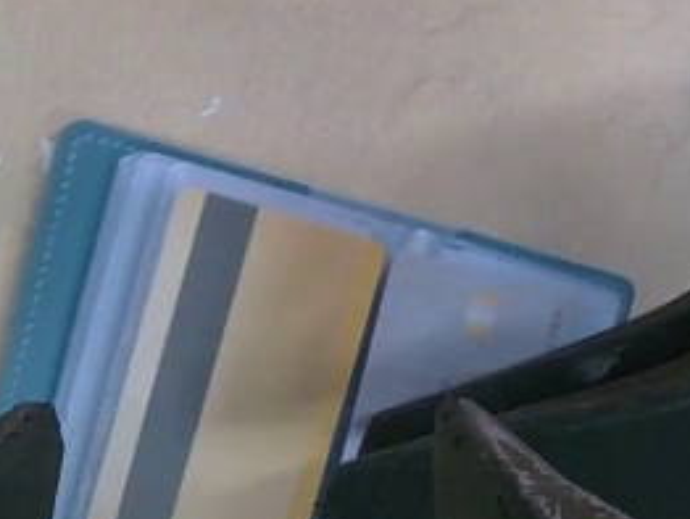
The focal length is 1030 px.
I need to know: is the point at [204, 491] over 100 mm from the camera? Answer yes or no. yes
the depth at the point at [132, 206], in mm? I'd say 205 mm.
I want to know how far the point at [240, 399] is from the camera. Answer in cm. Around 22.1 cm.
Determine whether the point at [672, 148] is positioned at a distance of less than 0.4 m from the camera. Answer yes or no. yes
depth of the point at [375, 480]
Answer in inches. It's about 7.5 in away.
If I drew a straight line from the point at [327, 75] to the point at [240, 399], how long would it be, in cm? They're about 7.7 cm apart.
